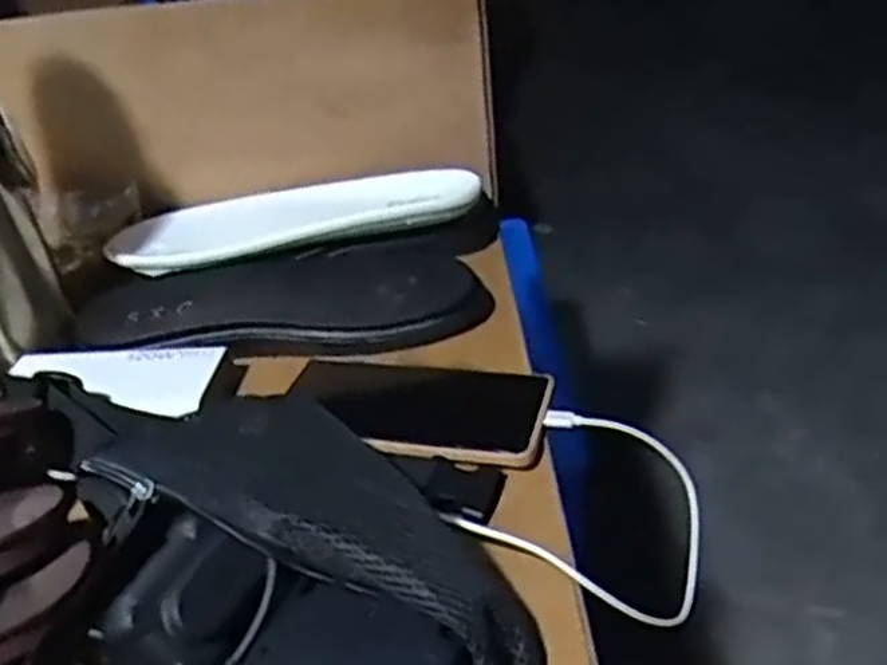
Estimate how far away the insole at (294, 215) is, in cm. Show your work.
Edge pixels: (104, 254), (481, 184)
Real size ≈ 29.5 cm
Size in pixels = √((481 - 104)² + (254 - 184)²) = 383 px
Focal length ≈ 890 px
Distance from the camera = focal length · real size / size in pixels = 890 · 29.5 / 383 = 68.6 cm
